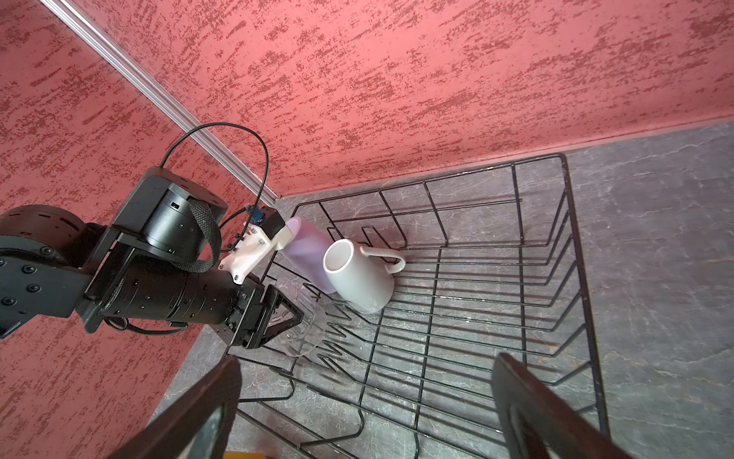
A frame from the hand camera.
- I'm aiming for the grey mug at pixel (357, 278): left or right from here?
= left
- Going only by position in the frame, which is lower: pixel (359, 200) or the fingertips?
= The fingertips
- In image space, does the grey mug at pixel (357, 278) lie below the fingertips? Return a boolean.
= False
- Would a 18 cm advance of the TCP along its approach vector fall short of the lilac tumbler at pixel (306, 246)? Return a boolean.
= True
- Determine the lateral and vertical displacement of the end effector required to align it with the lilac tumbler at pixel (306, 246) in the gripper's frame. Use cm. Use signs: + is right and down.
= (-9.4, 12.6)
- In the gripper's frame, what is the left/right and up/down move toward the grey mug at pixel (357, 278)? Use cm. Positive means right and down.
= (-1.0, 13.4)
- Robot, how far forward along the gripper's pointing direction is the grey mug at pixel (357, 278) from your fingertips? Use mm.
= 226
